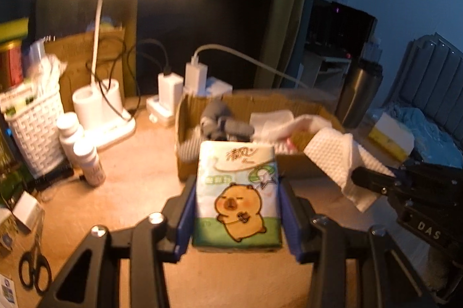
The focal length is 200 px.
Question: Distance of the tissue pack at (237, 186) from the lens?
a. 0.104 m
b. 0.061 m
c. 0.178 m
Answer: a

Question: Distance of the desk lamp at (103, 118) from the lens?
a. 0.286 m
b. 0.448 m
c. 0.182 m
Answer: a

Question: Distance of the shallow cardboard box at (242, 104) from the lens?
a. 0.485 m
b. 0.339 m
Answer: b

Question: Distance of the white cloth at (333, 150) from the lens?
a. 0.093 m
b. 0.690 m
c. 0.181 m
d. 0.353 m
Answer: c

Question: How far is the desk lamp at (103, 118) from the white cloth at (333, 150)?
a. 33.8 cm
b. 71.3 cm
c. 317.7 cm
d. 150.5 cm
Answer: a

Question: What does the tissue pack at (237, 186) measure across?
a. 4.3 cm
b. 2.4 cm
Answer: a

